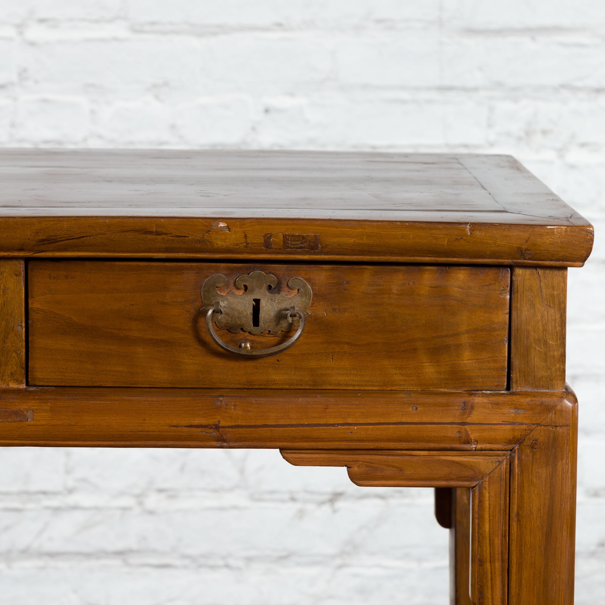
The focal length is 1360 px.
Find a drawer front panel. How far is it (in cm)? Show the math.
Pixel: (325, 355)
Edge pixels: (31, 326), (507, 329)
Span in the image = √((507 - 31)² + (329 - 326)²) = 476 px
True span ≈ 41.4 cm
Depth = focal length · true span / span in the image = 1360 · 41.4 / 476 = 118.3 cm
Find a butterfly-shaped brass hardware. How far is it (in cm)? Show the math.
Pixel: (257, 303)
Edge pixels: (202, 300), (308, 306)
Span in the image = √((308 - 202)² + (306 - 300)²) = 106 px
True span ≈ 9.2 cm
Depth = focal length · true span / span in the image = 1360 · 9.2 / 106 = 118.0 cm
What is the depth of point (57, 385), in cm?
119.9
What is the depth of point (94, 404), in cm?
119.5
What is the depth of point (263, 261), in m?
1.173
